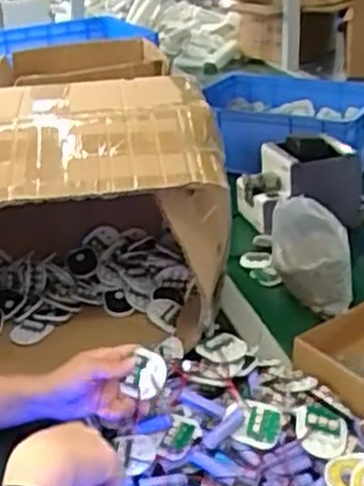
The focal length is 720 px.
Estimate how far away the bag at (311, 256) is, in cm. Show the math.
Opposite edges: (307, 197), (313, 312)
Real size ~ 17.0 cm
Size in pixels = sqrt((313 - 307)**2 + (312 - 197)**2) = 115 px
Distance from the camera = focal length * real size / size in pixels = 720 * 17.0 / 115 = 106.4 cm
